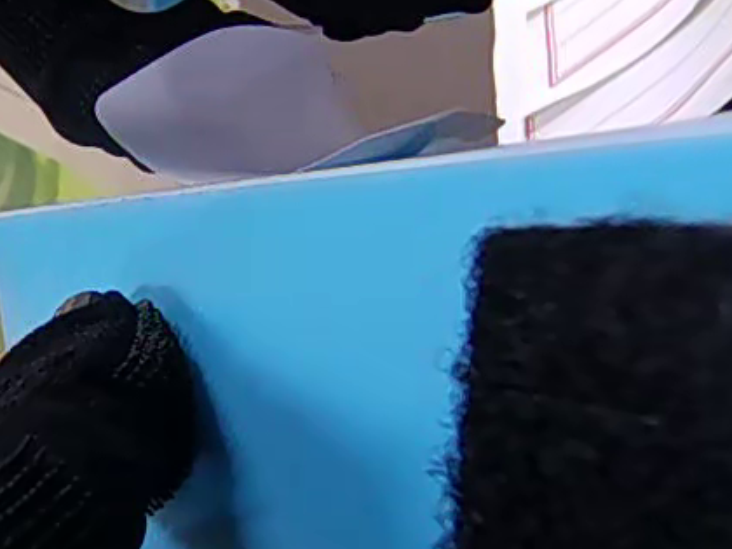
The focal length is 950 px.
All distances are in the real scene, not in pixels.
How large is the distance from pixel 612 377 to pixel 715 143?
1.5cm

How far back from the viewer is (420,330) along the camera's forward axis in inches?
3.01

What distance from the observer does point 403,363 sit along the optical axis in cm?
7.8

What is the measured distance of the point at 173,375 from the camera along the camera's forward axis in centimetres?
9.9

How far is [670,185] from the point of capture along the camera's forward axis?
60 mm

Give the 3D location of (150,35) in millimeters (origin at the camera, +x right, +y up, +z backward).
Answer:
(-34, 37, -147)

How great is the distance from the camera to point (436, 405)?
76 millimetres

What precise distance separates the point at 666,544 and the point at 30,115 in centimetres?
57.4

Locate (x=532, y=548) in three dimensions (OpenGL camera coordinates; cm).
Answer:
(1.1, -1.9, -7.1)

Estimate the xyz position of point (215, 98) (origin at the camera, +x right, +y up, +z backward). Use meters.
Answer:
(-0.024, 0.027, -0.148)

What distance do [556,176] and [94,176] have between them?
56.1 cm

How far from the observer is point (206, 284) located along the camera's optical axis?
0.10 m

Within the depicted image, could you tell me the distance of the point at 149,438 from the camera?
0.09 metres

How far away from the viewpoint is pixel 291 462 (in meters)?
0.09

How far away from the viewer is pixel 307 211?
0.280ft

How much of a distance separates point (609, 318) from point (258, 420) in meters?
0.04
